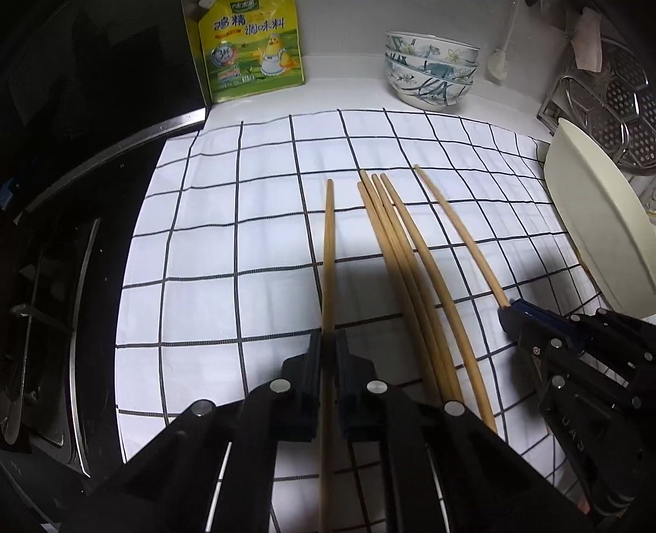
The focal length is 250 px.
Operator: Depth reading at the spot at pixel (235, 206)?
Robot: Roughly 0.165 m from the viewpoint.
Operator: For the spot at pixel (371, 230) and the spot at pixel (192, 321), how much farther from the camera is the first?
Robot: By about 0.036 m.
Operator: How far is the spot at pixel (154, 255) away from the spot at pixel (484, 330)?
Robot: Looks like 0.221 m.
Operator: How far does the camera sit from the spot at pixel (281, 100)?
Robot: The depth is 0.253 m.
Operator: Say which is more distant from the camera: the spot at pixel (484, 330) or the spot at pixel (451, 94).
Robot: The more distant is the spot at pixel (451, 94).
